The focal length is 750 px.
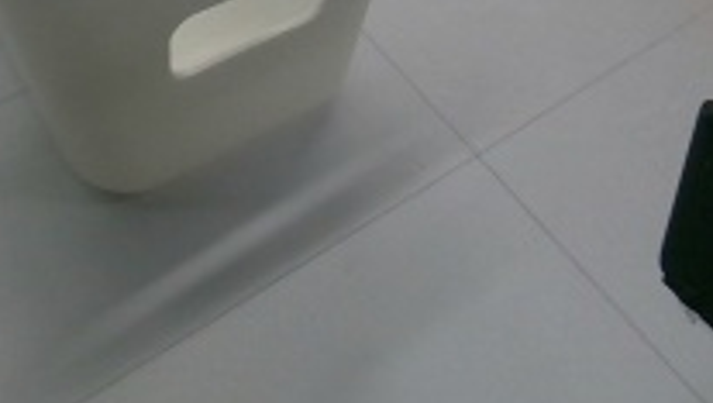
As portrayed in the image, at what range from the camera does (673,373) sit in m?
0.20

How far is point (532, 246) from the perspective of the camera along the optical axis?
8.50 inches

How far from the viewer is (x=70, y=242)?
0.20 metres

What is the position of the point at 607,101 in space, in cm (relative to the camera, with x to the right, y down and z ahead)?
(7.6, -3.1, 24.3)

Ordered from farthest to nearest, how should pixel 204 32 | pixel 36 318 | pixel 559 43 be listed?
pixel 559 43, pixel 204 32, pixel 36 318

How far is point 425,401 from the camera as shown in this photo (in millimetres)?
191

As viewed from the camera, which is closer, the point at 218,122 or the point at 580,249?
the point at 218,122

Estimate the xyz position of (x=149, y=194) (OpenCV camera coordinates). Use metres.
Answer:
(-0.059, -0.002, 0.206)

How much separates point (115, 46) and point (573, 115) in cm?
14.9

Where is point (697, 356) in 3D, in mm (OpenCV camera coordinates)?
(87, 40, 208)

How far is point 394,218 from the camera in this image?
8.41 inches

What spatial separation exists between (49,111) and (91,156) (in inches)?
0.62

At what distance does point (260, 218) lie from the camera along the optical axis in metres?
0.21

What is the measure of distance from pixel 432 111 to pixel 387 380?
0.08 meters

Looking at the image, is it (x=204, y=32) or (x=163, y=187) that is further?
(x=204, y=32)

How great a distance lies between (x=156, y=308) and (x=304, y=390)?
4.4 centimetres

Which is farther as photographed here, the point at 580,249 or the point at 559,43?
the point at 559,43

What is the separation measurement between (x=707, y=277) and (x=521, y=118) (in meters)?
0.15

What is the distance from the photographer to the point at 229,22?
9.21 inches

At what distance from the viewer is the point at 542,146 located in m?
0.23

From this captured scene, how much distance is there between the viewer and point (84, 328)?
185 mm

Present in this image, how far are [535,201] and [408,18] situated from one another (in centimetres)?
7.3

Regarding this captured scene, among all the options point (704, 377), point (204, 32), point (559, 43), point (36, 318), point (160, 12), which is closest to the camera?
point (160, 12)
